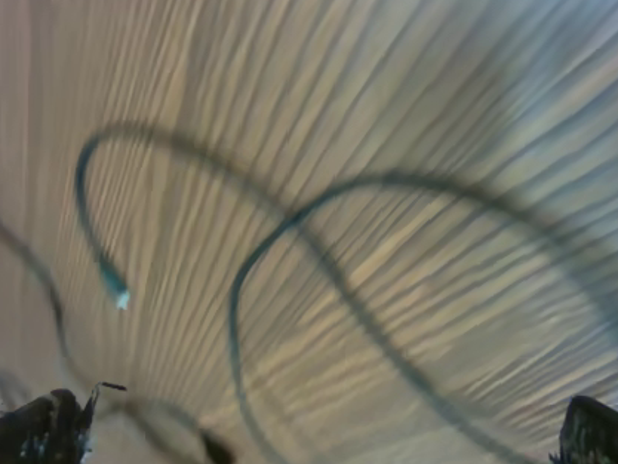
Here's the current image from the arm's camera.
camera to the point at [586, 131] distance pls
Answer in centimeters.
14.1 centimeters or so.
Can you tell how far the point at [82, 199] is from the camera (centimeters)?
The point at [82, 199] sits about 33.5 centimeters away.
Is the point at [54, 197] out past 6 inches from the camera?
yes
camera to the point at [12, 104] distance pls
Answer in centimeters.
Close to 32.6 centimeters.
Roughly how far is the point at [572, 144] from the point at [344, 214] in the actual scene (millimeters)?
94 millimeters
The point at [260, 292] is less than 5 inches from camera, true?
no
